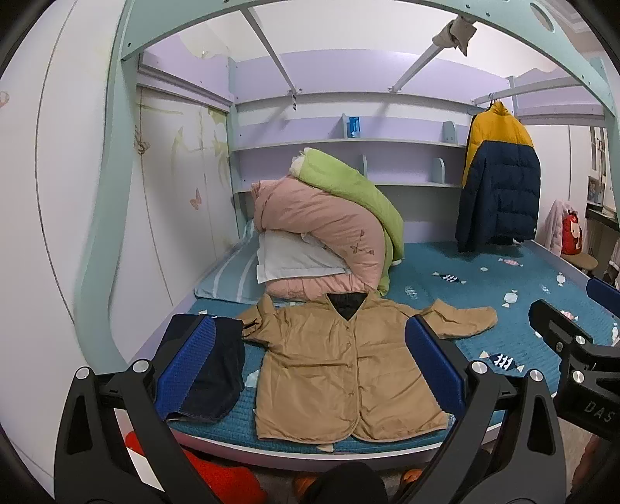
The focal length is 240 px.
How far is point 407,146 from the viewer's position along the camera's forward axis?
1167mm

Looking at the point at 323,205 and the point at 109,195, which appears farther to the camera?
the point at 323,205

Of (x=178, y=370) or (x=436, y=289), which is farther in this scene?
(x=436, y=289)

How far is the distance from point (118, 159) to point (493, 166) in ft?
4.895

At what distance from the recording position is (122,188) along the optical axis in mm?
484

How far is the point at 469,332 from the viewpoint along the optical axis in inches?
23.18

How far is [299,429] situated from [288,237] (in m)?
0.668

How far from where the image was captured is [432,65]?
95.8 centimetres

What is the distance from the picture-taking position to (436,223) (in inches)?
52.45

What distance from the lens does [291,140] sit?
4.097 feet

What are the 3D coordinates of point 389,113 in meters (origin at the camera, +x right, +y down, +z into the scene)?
(0.459, -0.777, 1.146)

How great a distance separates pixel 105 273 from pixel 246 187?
3.391 ft

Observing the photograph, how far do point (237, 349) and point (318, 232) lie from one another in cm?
48.9

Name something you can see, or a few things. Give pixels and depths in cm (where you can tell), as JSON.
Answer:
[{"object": "dark garment", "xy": [209, 372], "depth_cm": 46.9}, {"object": "tan jacket", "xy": [341, 361], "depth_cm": 56.5}, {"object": "teal bedspread", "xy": [512, 310]}]

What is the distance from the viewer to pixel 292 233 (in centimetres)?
90.6

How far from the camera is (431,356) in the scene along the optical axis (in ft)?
0.271

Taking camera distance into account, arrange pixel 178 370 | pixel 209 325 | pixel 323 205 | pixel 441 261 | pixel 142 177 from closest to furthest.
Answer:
1. pixel 178 370
2. pixel 209 325
3. pixel 142 177
4. pixel 323 205
5. pixel 441 261

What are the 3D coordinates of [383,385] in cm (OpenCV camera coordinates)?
(17.6, 32.3, 48.4)
